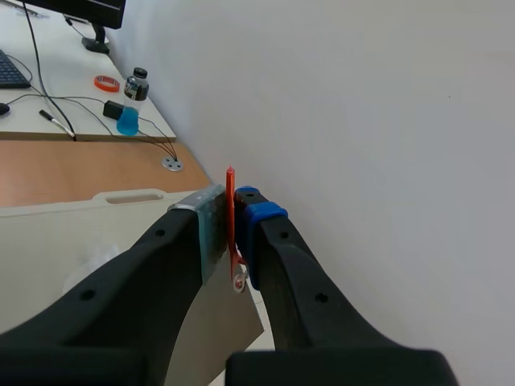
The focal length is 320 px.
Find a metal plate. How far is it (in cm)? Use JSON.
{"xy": [172, 165], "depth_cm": 105.1}
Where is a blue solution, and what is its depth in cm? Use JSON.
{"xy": [127, 126], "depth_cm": 104.8}
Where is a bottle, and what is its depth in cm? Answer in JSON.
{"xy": [137, 84], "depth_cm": 95.4}
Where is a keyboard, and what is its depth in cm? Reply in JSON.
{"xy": [17, 80], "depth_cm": 98.2}
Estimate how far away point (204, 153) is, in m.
1.09
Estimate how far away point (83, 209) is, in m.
0.50
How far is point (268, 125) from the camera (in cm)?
86.3
